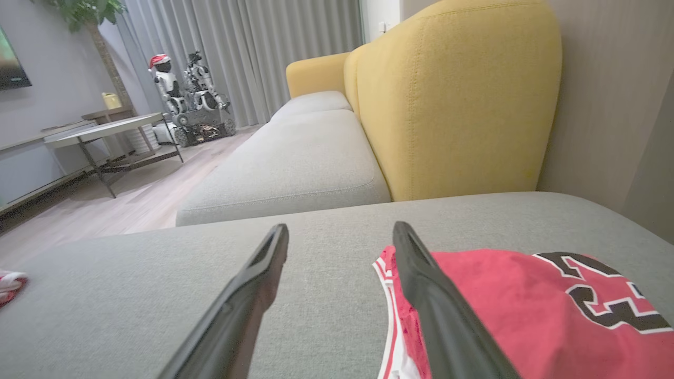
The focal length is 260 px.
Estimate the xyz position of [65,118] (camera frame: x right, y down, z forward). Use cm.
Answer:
(-256.5, -87.3, 231.7)

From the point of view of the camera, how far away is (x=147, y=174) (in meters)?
2.23

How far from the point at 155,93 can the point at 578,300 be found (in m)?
4.47

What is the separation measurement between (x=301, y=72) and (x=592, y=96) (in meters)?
2.65

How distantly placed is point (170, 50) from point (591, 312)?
14.260 feet

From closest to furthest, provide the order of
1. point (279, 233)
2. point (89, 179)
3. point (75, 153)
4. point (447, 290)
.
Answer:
point (447, 290) < point (279, 233) < point (75, 153) < point (89, 179)

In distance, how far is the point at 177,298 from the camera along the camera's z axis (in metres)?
0.30

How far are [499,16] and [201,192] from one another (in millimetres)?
736

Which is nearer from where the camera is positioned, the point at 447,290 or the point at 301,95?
the point at 447,290

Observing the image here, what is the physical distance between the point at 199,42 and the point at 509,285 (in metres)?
4.12

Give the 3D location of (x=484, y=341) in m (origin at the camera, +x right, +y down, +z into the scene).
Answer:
(0.035, 0.031, 0.060)

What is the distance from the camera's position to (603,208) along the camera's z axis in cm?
37.8

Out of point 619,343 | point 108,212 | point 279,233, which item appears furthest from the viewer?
point 108,212

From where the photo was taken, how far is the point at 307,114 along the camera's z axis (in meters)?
1.45

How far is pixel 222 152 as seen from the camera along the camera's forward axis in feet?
8.30

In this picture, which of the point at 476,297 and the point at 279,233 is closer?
the point at 279,233

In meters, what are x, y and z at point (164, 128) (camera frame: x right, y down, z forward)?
(-2.148, -1.017, 3.167)

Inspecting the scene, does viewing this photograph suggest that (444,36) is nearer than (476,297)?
No

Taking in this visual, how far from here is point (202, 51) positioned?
321.5 cm

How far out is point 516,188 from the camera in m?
0.56

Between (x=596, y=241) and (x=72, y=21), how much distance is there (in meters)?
4.04

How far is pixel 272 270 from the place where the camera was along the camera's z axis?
8.7cm

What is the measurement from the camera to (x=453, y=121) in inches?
19.10
